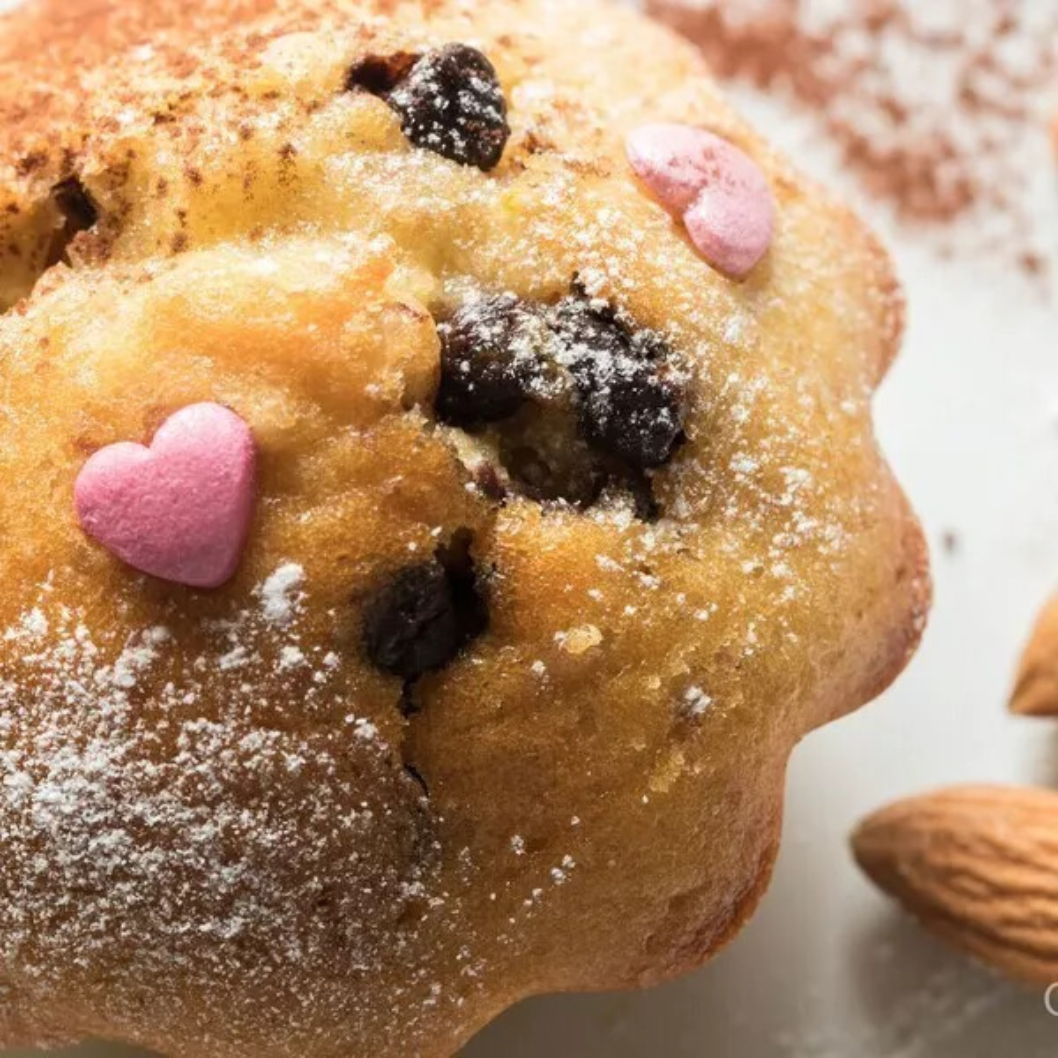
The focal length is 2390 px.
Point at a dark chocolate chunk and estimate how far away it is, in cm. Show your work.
Position in the image: (619, 383)
Opposite edges: (572, 297), (663, 462)
Span in pixels = √((663 - 572)² + (462 - 297)²) = 188 px
True span ≈ 1.1 cm
Depth = focal length × true span / span in pixels = 2390 × 1.1 / 188 = 14.0 cm
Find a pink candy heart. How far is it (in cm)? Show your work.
Position in the image: (175, 498)
Opposite edges: (99, 542), (254, 450)
Span in pixels = √((254 - 99)² + (542 - 450)²) = 180 px
True span ≈ 1.0 cm
Depth = focal length × true span / span in pixels = 2390 × 1.0 / 180 = 13.3 cm
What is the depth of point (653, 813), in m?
0.146
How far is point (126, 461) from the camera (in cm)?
13.5
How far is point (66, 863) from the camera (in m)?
0.141
